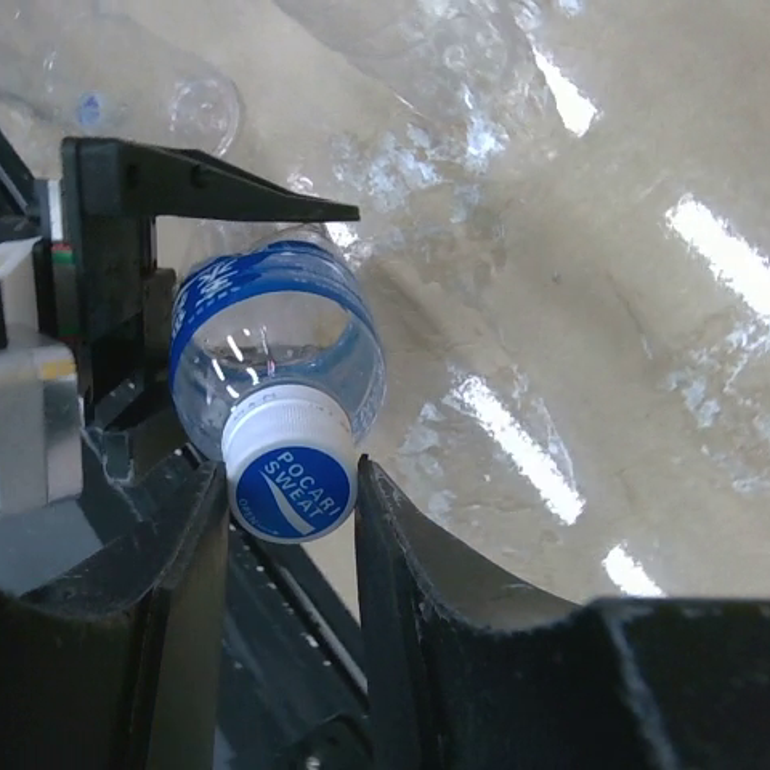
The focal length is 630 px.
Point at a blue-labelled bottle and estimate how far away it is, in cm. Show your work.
Position in the image: (275, 353)
Endpoints: (186, 429), (380, 352)
Size in the image = √((380 - 186)² + (429 - 352)²) = 209 px
Actual size ≈ 5.9 cm
Distance from the camera = focal length · actual size / size in the image = 630 · 5.9 / 209 = 17.8 cm
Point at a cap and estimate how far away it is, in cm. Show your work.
Position in the image: (289, 445)
Endpoints: (277, 386), (304, 541)
Size in the image = √((304 - 277)² + (541 - 386)²) = 157 px
Actual size ≈ 3.5 cm
Distance from the camera = focal length · actual size / size in the image = 630 · 3.5 / 157 = 14.0 cm
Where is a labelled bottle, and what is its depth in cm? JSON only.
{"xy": [170, 100], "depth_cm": 41.7}
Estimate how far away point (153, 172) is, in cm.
19.8
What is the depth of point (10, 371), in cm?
14.3
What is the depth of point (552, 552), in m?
0.33
